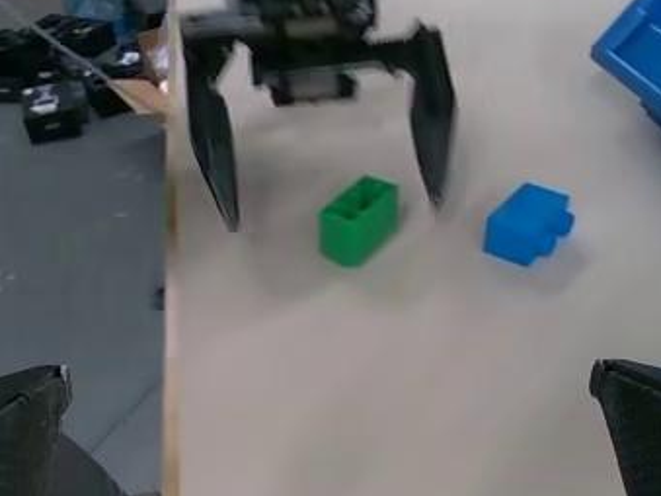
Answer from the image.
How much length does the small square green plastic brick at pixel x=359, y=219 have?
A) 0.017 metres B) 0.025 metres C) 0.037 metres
C
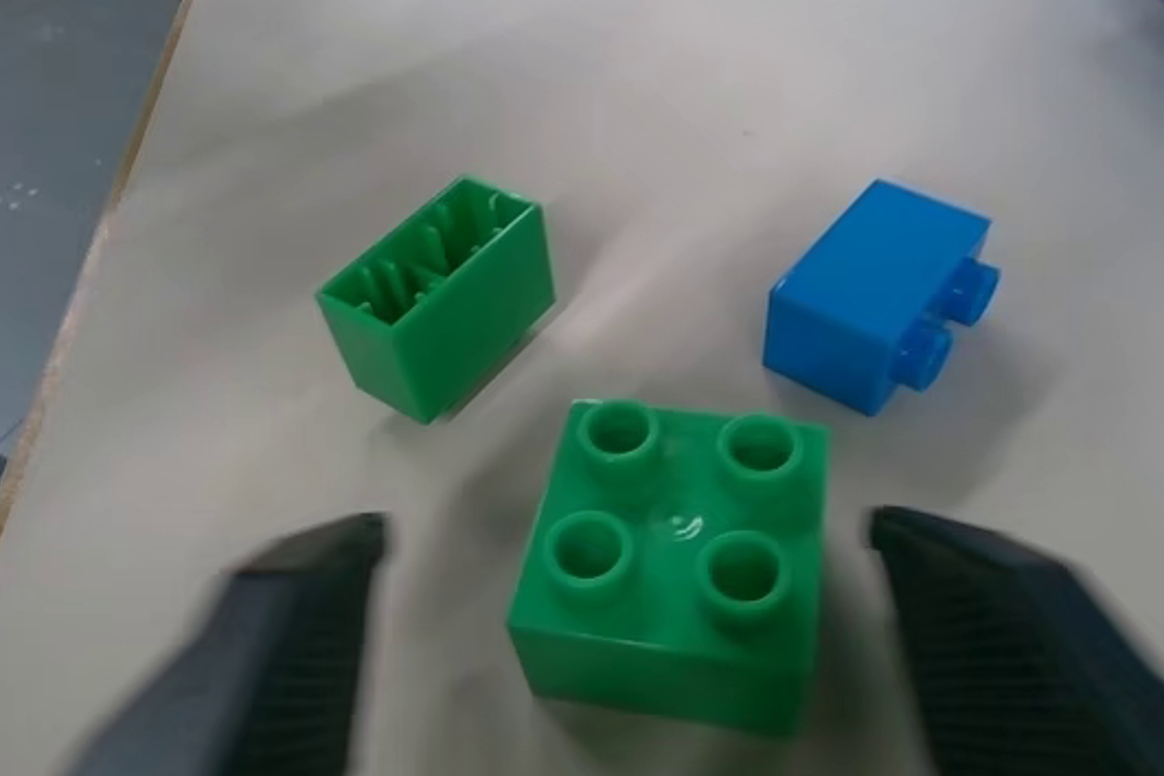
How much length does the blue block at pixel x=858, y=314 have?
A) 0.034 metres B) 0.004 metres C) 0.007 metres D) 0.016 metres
A
